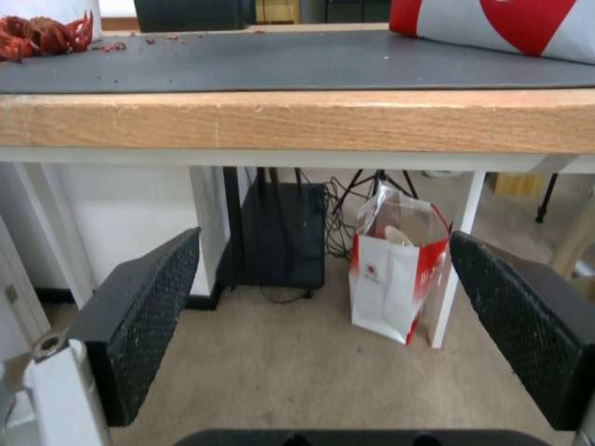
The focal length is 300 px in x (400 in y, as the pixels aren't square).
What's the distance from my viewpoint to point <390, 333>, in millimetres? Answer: 1067 millimetres
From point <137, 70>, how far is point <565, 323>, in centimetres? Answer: 31.1 centimetres
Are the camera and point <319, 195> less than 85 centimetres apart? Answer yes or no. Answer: no
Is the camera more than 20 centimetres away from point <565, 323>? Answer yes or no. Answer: no
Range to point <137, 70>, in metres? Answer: 0.267 metres
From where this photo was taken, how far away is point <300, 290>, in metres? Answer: 1.249 metres
